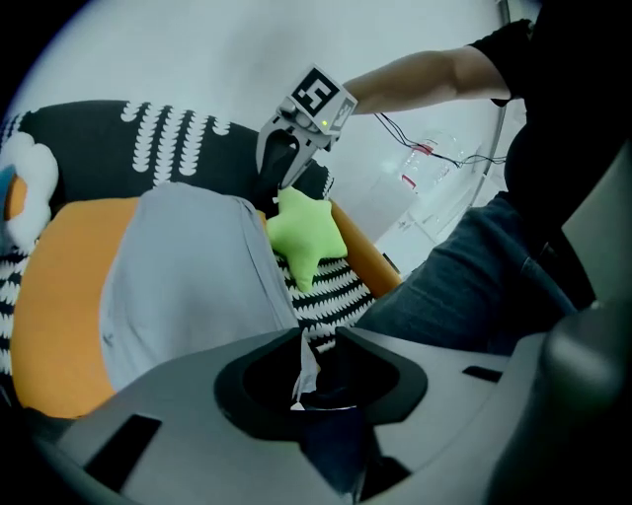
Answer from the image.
Query: Between point 278,285 and the shorts seen at 188,287, what's closest to the camera? Use a full sentence.
Result: In this photo, of point 278,285 and the shorts seen at 188,287, the one closer to the camera is the shorts seen at 188,287.
Query: Along the viewing direction, how far away is point 371,121? Tell me briefly.
Result: Measured from the camera, point 371,121 is 0.538 metres away.
Query: Need depth of point 324,347 from the camera. Tell me briefly.
Result: Looking through the camera, point 324,347 is about 0.306 metres away.
Query: How far is the shorts seen at 188,287 from point 253,244? Use a full sentence.
Result: A string stretched from the shorts seen at 188,287 to point 253,244 would measure 0.115 metres.
Query: Guess how far point 245,362 is from the lens. Tell me briefly.
Result: Point 245,362 sits 0.055 metres from the camera.
